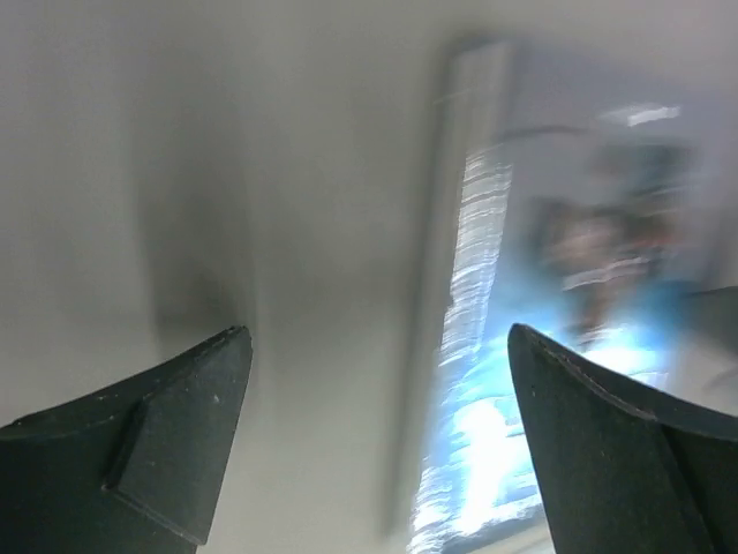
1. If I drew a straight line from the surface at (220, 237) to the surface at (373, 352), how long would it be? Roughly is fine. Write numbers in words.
Seven centimetres
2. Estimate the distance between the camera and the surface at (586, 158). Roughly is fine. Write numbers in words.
Nineteen centimetres
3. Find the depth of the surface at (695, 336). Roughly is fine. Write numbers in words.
Twenty-seven centimetres
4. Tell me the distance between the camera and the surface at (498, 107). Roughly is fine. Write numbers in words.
Seventeen centimetres
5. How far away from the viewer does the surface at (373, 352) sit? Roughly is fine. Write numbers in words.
Seventeen centimetres
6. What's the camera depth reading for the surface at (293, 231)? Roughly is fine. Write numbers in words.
Fifteen centimetres
